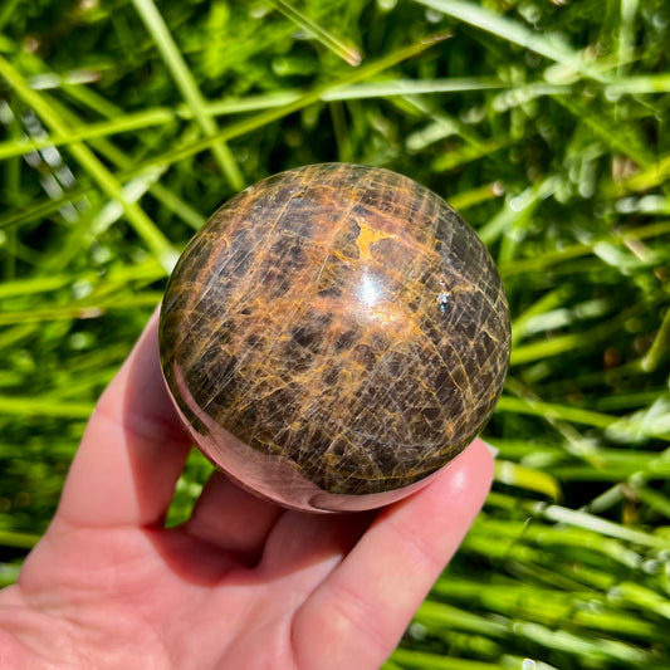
### From the camera, how far is the polished stone sphere at column 333, row 337 in inches?
9.1

### Under 20 inches from the camera, the spot at pixel column 390, row 142?
yes

### Which one is more in the foreground, the spot at pixel column 549, row 376 or the spot at pixel column 250, row 469?
spot at pixel column 250, row 469

### Compute the depth of the spot at pixel column 458, row 229 in camera coordinates. Give it in inches.
9.8

